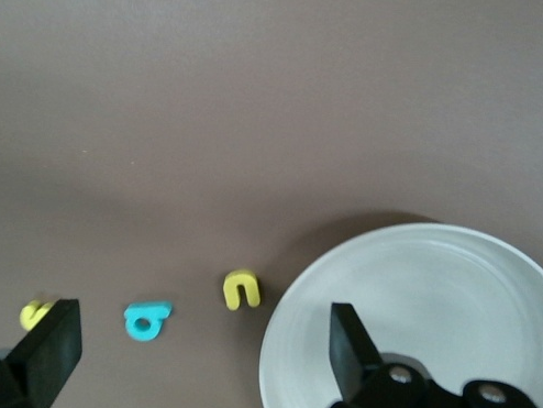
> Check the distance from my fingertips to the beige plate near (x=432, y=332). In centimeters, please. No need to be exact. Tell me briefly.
From the end effector fingertips to the beige plate near (x=432, y=332) it is 19 centimeters.
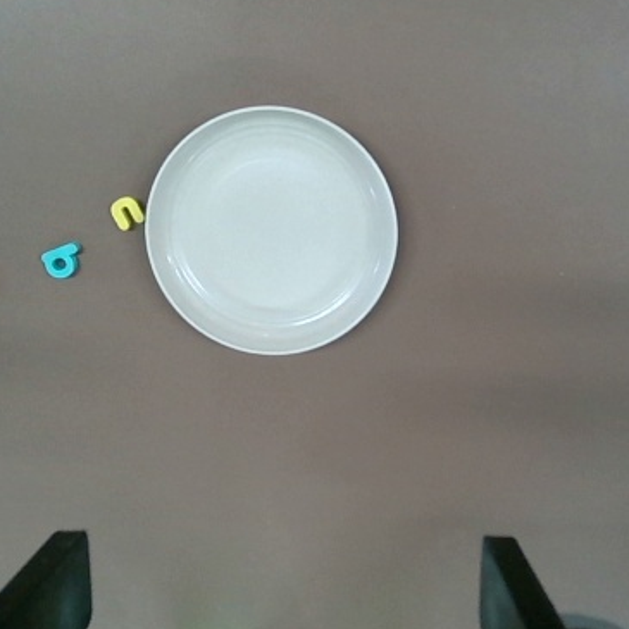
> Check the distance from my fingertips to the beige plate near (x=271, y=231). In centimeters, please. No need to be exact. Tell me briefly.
From the end effector fingertips to the beige plate near (x=271, y=231) it is 40 centimeters.
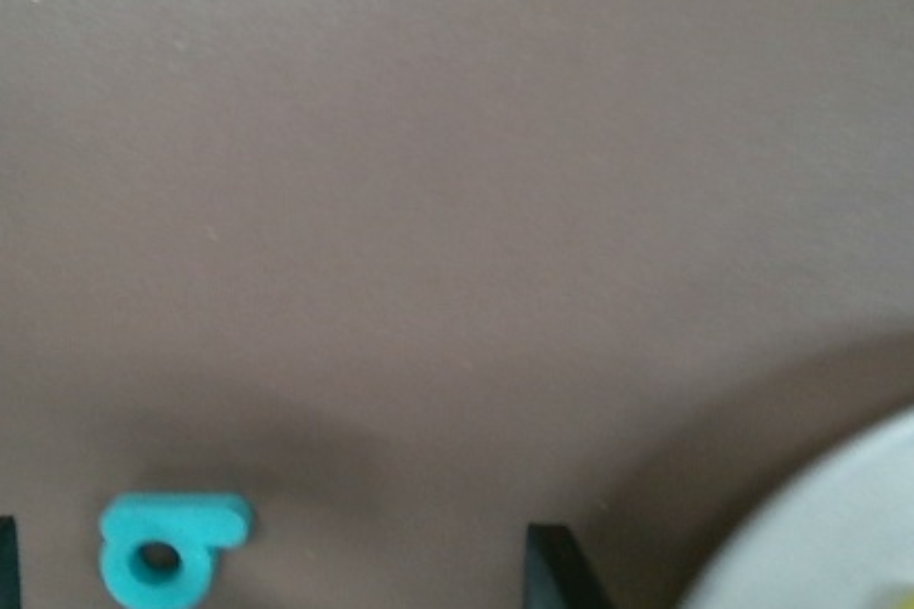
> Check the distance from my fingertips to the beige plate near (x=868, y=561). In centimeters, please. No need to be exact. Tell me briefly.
From the end effector fingertips to the beige plate near (x=868, y=561) it is 13 centimeters.
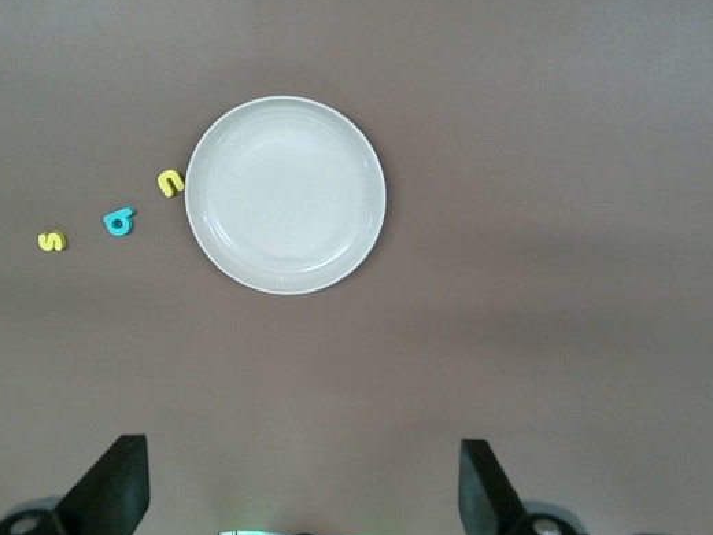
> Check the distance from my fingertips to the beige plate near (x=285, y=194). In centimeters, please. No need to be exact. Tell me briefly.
From the end effector fingertips to the beige plate near (x=285, y=194) it is 40 centimeters.
